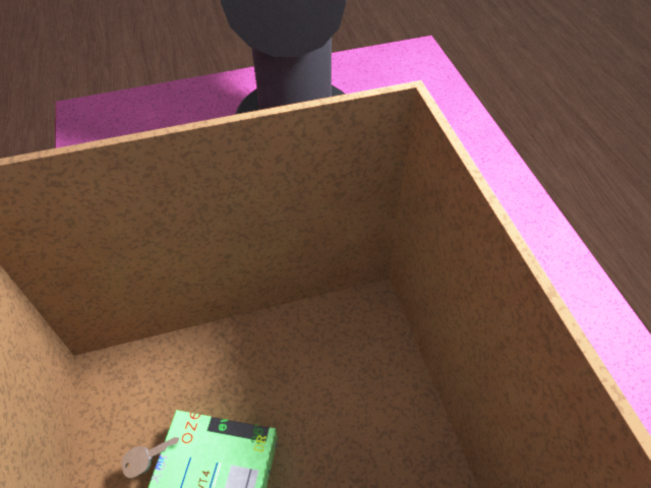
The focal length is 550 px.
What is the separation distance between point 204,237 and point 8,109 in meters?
1.817

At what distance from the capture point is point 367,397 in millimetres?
453

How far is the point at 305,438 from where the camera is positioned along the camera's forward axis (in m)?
0.433

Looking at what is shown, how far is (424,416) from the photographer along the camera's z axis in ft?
1.453

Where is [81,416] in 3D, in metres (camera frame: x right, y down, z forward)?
(-0.196, 0.139, 0.445)

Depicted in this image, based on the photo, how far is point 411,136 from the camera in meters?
0.381

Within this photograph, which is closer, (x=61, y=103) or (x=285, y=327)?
(x=285, y=327)

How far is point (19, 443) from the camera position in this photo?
13.42 inches

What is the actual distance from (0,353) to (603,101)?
6.505 feet

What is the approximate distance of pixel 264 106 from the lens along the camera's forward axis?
589mm

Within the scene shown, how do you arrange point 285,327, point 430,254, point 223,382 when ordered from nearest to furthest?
point 430,254 → point 223,382 → point 285,327

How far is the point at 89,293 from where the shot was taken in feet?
1.378

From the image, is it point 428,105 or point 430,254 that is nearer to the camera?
point 428,105

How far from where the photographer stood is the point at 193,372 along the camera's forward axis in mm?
468

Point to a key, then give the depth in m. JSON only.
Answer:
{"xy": [142, 458], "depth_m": 0.402}

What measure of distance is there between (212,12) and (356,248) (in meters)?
2.054

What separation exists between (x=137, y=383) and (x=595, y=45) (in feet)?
7.106

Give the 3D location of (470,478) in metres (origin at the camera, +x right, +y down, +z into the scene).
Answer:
(0.108, 0.175, 0.414)
